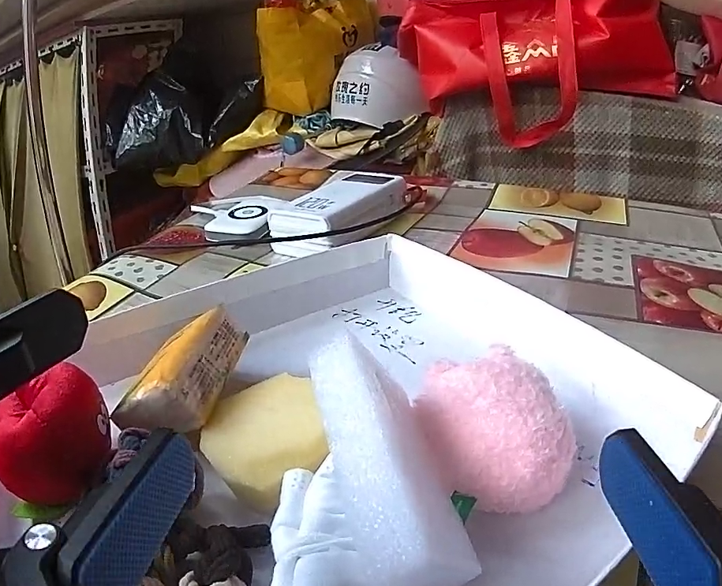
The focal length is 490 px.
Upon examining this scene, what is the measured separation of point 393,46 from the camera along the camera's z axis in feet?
2.635

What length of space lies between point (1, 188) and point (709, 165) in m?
1.728

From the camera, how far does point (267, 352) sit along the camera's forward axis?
0.291 metres

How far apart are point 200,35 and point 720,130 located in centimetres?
118.3

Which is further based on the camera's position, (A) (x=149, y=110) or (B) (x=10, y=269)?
(B) (x=10, y=269)

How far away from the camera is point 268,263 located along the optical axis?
1.384ft

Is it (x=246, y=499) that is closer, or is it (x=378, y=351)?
(x=246, y=499)

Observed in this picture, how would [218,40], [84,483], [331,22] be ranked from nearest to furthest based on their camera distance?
1. [84,483]
2. [331,22]
3. [218,40]

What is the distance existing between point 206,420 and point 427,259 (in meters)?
0.173

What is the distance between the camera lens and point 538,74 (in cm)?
57.5

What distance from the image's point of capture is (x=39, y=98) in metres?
0.700

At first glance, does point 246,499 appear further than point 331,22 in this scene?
No

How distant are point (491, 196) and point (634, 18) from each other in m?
0.350

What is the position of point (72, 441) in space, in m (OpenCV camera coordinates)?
(-0.121, 0.061, 0.170)

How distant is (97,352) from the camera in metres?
0.257

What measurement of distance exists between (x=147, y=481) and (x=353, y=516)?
6.4 centimetres

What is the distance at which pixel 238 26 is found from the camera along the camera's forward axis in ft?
3.547

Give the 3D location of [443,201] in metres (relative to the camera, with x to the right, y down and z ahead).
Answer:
(0.093, -0.104, 0.541)

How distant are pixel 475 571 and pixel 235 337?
16.6 centimetres

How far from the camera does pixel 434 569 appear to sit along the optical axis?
0.390 ft

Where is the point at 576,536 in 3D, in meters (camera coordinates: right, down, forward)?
(0.082, 0.096, 0.159)

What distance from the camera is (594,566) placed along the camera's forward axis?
146 mm

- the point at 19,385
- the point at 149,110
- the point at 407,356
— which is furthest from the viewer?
the point at 149,110
